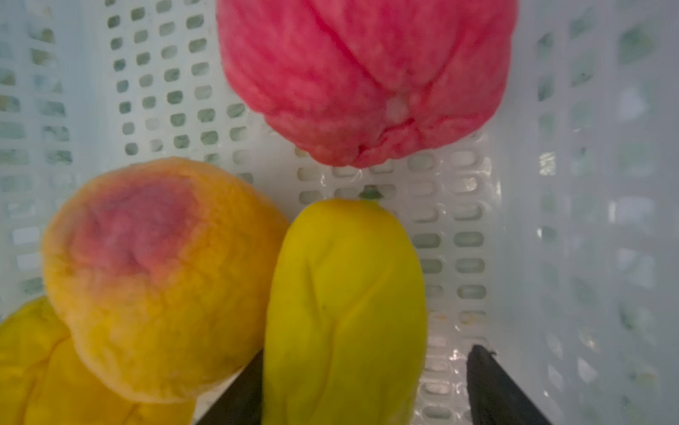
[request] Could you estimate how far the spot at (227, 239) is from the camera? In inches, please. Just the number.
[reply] 3.3
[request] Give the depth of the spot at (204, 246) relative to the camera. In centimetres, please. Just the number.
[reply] 8.1
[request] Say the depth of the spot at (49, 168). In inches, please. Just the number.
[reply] 7.2
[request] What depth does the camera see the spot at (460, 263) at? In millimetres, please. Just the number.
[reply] 107
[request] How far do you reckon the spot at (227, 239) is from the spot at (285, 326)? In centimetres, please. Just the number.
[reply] 2.8
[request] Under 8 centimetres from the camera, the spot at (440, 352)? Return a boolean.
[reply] False
